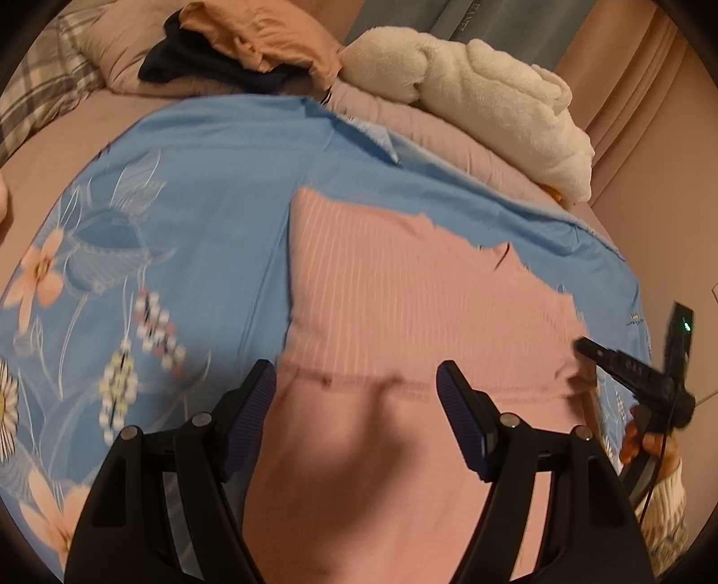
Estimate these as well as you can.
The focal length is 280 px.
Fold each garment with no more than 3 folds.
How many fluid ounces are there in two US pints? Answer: There are 32 US fluid ounces in two US pints.
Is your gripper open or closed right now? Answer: My gripper is open, with a wide gap between its two fingers.
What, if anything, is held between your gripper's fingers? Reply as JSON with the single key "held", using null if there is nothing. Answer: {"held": null}
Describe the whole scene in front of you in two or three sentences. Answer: A pink ribbed garment lies folded on a blue sheet with a floral pattern, seen past my two dark gripper fingers. Behind it are a fluffy cream-white item, some orange and dark fabric, and a plaid cloth, with curtains at the back. On the right, a person's hand holds another black gripper device near the garment.
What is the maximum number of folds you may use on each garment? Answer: I may use at most 3 folds on each garment.
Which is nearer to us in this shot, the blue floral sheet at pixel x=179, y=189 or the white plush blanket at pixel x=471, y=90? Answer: blue floral sheet
